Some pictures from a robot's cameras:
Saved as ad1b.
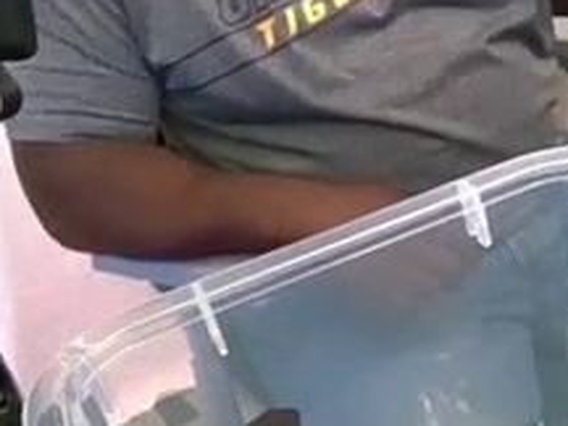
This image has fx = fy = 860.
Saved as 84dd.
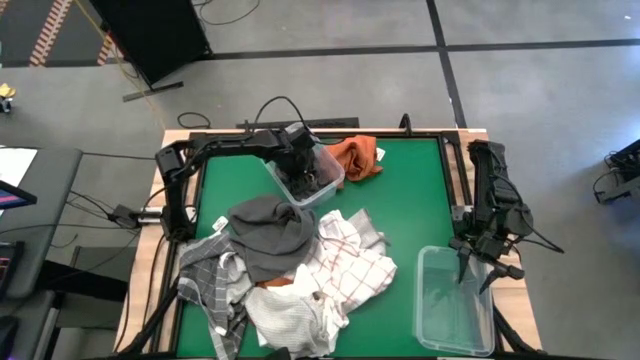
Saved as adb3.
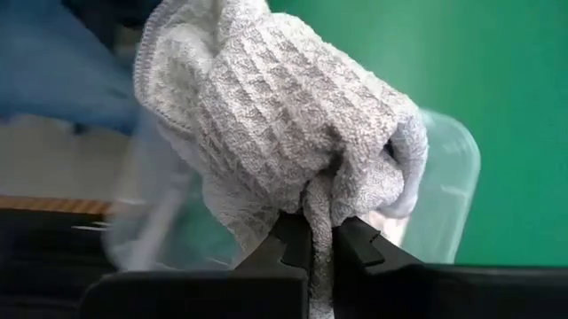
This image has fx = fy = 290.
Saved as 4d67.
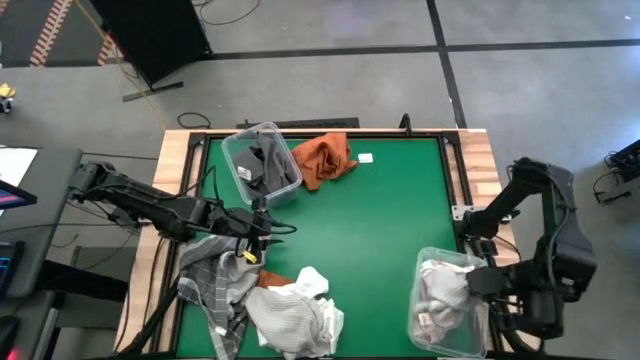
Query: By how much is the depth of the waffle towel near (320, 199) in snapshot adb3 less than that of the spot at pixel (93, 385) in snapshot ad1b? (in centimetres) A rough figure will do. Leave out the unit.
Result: 16
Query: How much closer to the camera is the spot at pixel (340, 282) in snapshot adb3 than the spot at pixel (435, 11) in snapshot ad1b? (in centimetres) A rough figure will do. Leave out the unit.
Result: 53
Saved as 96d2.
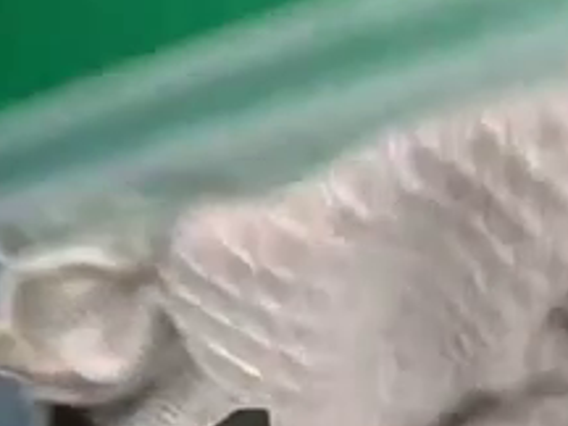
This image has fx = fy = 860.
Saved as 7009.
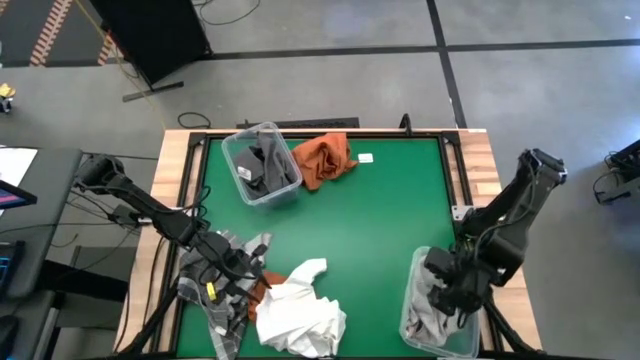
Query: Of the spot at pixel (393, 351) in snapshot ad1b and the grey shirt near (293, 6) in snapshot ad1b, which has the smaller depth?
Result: spot at pixel (393, 351) in snapshot ad1b
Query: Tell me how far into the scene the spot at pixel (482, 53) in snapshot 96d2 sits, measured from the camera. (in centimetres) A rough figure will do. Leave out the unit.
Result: 25
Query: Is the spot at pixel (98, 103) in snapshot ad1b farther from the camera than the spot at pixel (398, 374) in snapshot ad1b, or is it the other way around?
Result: spot at pixel (98, 103) in snapshot ad1b
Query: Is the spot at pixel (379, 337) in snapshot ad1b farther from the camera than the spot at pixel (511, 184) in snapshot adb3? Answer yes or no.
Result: No.
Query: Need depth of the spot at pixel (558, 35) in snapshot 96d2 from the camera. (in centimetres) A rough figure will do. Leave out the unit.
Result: 24
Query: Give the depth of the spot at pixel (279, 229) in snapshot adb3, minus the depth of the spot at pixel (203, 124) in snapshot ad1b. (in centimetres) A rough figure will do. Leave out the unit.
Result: -55
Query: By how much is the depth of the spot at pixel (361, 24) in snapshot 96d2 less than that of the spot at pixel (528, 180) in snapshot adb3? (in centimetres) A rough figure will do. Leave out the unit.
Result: 9
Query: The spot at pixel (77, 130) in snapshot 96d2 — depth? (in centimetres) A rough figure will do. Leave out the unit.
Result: 31
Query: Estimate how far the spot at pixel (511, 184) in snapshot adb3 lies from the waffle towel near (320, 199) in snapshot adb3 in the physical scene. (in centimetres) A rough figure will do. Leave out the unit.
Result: 38
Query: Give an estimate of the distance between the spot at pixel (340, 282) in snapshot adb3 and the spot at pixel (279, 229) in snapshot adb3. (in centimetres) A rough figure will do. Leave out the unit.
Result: 2
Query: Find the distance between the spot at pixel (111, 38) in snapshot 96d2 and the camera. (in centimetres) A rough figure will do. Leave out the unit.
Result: 30
